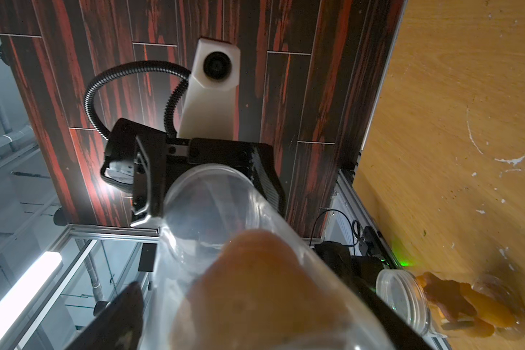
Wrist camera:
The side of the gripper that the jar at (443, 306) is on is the right.
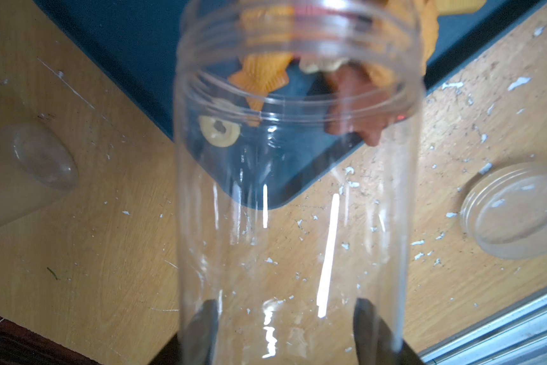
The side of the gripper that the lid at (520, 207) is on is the right.
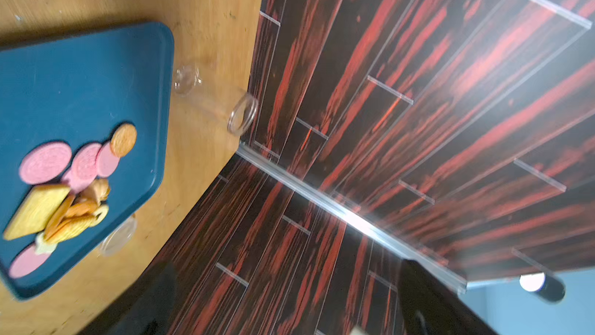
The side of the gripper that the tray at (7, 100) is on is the left.
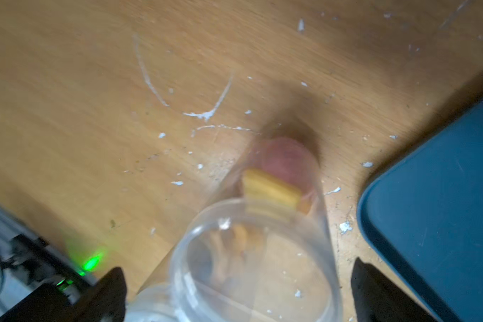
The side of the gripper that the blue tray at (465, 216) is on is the right.
